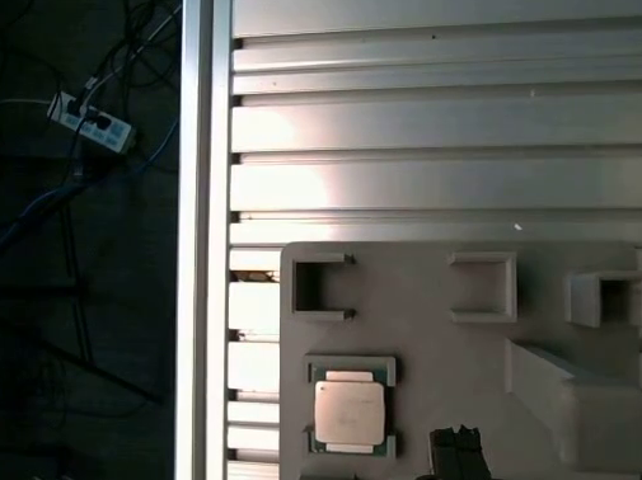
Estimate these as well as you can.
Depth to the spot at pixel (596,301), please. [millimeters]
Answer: The depth is 253 millimeters.
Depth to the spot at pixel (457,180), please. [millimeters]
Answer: The depth is 315 millimeters.
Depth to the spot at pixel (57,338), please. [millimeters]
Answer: The depth is 1254 millimeters.
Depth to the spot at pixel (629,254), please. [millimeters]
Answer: The depth is 288 millimeters.
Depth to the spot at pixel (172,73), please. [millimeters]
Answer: The depth is 1251 millimeters.
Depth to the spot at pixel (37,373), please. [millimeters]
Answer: The depth is 1261 millimeters.
